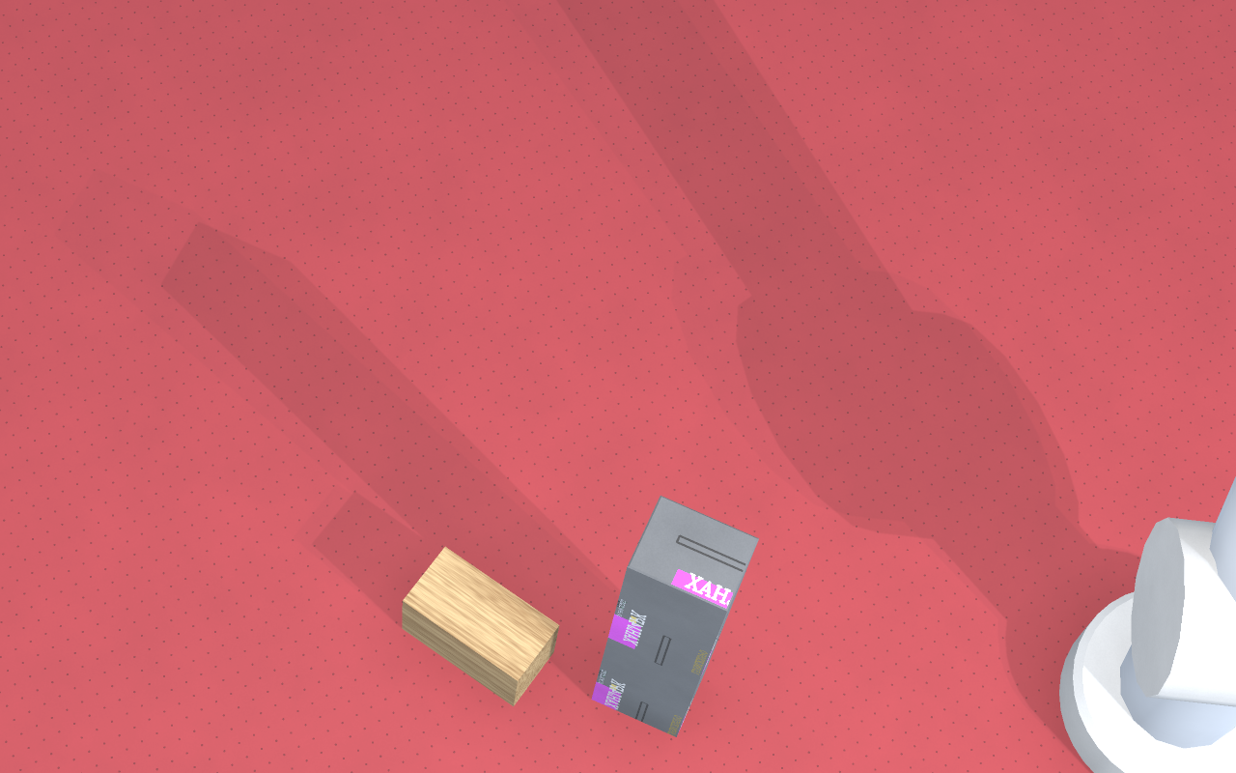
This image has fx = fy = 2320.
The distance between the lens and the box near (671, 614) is 1.06 m.
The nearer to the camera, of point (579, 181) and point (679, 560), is point (679, 560).
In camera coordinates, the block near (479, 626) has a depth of 1.18 m.
